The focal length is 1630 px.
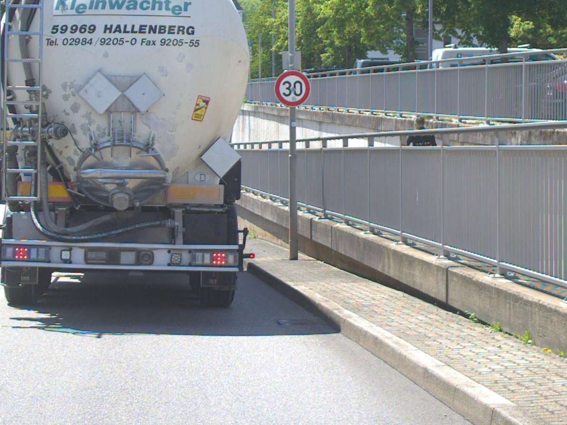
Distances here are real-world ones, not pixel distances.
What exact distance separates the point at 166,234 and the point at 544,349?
494 centimetres

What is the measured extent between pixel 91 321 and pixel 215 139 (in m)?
2.24

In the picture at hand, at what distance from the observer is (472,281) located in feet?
48.5

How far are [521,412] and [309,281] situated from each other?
40.7 feet

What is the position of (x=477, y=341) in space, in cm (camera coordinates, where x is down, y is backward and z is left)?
(101, -1291, -152)

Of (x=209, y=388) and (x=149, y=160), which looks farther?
(x=149, y=160)

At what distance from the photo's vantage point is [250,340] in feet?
47.9

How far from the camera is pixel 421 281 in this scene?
1740 cm

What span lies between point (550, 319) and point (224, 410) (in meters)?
3.06

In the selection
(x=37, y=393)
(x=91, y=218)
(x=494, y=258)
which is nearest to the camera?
(x=37, y=393)

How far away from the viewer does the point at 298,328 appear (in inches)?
630

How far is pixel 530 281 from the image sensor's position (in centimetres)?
1392

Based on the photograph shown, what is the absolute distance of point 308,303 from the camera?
19134 mm

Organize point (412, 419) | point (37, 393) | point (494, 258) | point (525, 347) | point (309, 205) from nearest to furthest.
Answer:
point (412, 419), point (37, 393), point (525, 347), point (494, 258), point (309, 205)

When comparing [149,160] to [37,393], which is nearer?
[37,393]

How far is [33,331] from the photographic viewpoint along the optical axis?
15.0 meters

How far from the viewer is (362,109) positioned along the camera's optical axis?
49.4 meters

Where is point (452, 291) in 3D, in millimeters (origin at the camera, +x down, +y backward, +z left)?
(748, -15513, -1597)

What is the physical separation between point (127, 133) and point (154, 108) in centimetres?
34

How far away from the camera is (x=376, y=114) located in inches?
1814

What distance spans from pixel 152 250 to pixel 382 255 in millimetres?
5675

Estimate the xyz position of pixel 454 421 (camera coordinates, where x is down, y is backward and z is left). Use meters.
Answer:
(1.24, -9.79, -1.02)

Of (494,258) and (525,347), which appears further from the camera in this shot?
(494,258)
